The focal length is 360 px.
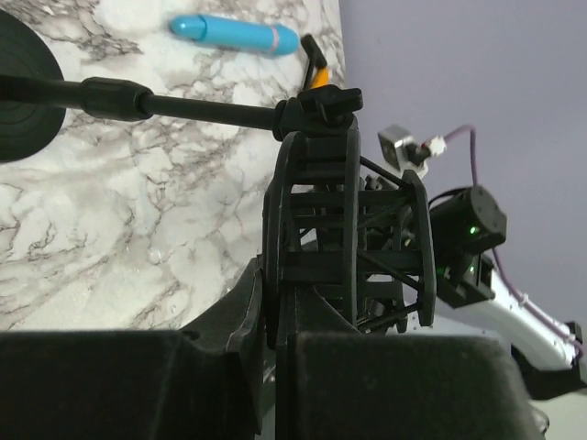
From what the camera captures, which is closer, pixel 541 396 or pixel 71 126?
pixel 71 126

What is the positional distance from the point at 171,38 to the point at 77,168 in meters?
0.196

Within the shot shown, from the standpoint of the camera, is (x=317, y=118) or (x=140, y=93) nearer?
(x=317, y=118)

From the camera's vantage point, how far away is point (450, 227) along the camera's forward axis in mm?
410

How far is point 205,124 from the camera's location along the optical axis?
1.523 feet

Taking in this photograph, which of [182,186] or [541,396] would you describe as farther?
[541,396]

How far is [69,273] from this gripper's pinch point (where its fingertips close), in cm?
26.6

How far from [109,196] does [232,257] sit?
0.638 feet

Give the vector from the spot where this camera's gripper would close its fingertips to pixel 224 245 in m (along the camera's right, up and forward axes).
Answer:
(-0.092, -0.010, 0.344)

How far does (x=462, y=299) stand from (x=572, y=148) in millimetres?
461

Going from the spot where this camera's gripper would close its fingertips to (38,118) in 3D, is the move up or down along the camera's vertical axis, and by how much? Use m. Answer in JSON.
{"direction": "up", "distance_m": 0.106}

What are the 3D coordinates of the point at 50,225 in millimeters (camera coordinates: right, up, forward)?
(-214, -1, 311)

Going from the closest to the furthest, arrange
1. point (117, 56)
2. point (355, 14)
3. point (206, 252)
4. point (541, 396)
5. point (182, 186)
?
point (117, 56) → point (182, 186) → point (206, 252) → point (541, 396) → point (355, 14)

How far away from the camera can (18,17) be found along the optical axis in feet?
0.954

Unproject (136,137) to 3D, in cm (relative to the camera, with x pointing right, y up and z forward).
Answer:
(-17.0, 9.3, 38.0)

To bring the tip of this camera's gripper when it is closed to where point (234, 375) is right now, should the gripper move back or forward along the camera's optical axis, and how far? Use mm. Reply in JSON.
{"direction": "back", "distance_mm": 102}

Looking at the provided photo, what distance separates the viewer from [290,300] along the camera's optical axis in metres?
0.099

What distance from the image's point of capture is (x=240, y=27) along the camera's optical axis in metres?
0.473

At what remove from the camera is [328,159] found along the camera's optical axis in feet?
0.475

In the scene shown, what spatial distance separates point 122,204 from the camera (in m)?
0.367

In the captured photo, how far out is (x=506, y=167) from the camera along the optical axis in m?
0.751

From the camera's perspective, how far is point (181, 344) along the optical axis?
0.114 ft

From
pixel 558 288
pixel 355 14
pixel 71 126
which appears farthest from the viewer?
pixel 355 14

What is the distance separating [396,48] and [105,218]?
72.3 centimetres

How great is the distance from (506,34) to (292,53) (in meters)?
0.430

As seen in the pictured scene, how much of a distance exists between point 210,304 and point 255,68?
357 mm

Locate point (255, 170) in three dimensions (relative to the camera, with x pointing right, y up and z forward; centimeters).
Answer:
(-6.2, 8.2, 55.2)
